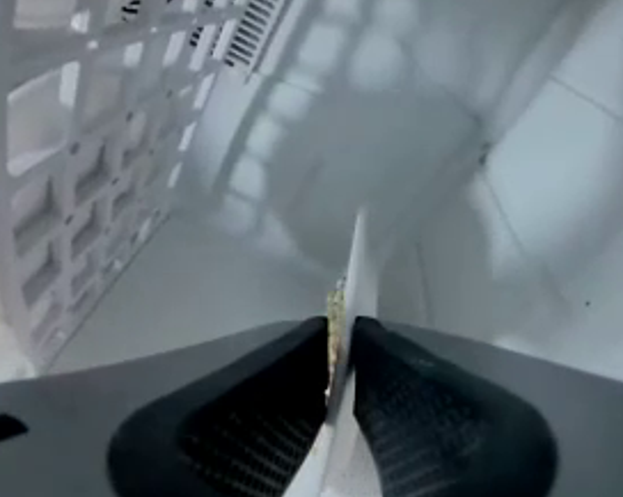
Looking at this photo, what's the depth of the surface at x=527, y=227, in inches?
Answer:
5.1 in
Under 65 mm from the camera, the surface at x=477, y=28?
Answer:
no
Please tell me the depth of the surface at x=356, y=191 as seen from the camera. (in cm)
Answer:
24.9 cm
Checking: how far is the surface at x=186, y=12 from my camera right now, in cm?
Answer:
11.3 cm
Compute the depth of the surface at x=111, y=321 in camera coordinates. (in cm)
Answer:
20.4 cm
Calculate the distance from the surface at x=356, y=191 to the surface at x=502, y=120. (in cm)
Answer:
11.4 cm
